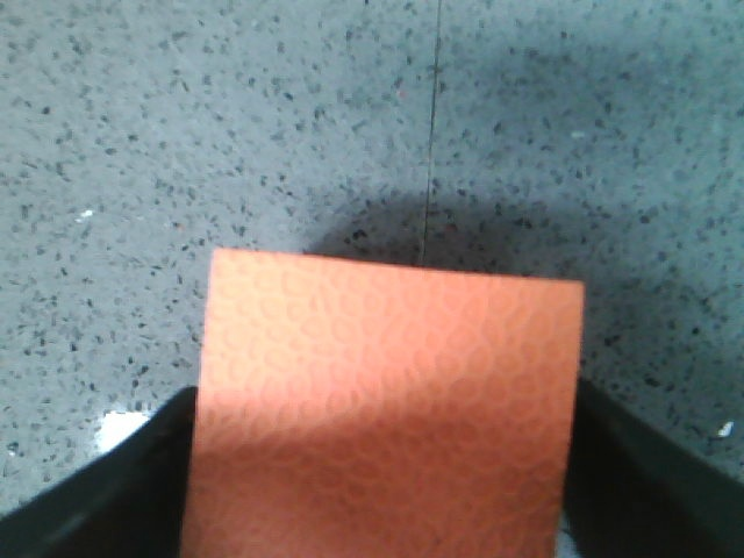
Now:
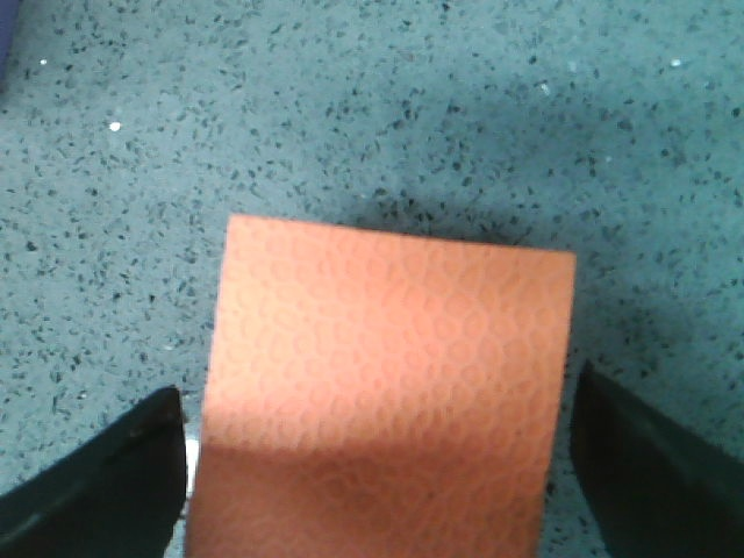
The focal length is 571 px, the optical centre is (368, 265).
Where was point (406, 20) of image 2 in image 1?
out of view
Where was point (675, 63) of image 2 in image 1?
out of view
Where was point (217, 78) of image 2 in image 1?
out of view
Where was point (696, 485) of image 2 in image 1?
on the gripper
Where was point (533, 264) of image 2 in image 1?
moved
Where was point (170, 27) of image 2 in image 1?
out of view
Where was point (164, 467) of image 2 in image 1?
on the gripper
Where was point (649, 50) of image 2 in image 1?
out of view
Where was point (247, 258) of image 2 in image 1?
moved
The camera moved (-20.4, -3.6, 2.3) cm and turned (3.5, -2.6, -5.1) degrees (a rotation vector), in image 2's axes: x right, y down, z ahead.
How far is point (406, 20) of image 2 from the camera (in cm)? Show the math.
Match in image 1: out of view, so can't triangulate
Depth by eye ~ 16.6 cm
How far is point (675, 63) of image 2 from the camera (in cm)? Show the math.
Match in image 1: out of view, so can't triangulate
Depth by eye ~ 15.6 cm
